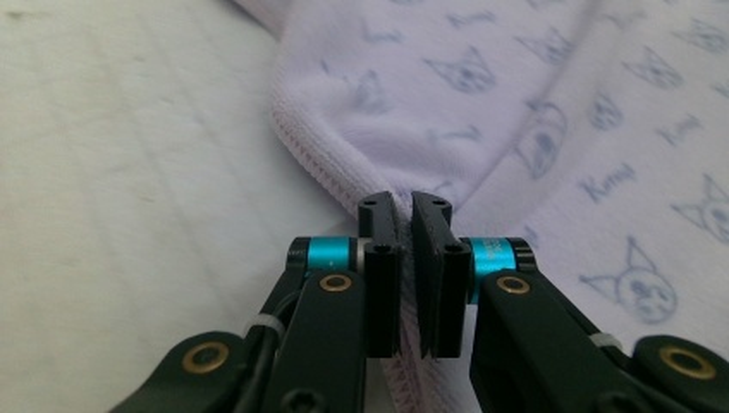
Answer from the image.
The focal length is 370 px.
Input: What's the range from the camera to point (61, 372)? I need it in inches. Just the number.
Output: 3.4
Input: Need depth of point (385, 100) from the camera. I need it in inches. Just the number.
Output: 5.1
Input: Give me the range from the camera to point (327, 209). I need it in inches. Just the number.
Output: 4.3
